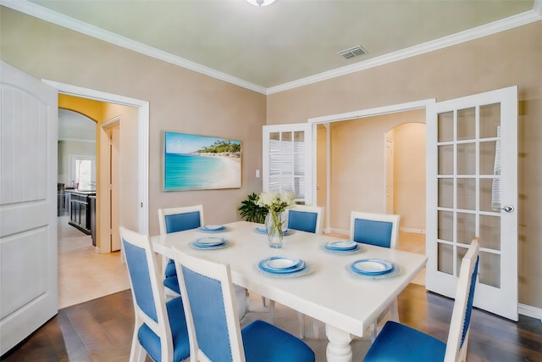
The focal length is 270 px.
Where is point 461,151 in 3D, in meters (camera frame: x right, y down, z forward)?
(1.95, -0.30, 2.71)

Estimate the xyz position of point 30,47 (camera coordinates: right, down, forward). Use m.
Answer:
(-2.07, -1.15, 2.29)

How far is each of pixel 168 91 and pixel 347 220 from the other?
433cm

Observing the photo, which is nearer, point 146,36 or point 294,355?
point 294,355

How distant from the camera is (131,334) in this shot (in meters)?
2.11

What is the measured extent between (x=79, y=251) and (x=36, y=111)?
298 centimetres

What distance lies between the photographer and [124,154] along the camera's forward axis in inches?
150

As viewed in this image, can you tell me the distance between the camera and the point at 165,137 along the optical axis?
3.22 meters

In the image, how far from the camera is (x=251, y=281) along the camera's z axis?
1.26 meters

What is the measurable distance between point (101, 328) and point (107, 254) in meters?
2.25

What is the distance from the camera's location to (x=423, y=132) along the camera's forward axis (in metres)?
5.85

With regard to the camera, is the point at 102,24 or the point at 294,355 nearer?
the point at 294,355

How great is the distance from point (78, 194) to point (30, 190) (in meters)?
4.63

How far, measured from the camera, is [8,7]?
2.18 meters

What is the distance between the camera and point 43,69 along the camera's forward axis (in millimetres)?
2354

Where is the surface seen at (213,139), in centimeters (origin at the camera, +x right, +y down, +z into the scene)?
(-80, -58, 373)

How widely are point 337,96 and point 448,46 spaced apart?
1.32 meters

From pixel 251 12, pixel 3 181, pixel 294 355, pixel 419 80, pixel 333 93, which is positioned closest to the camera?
pixel 294 355

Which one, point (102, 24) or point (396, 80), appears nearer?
point (102, 24)

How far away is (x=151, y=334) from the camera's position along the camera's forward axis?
139 centimetres

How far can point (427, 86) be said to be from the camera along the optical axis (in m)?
2.96

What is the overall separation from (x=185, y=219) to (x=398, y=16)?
2714 millimetres

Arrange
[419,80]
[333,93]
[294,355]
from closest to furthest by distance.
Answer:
[294,355], [419,80], [333,93]
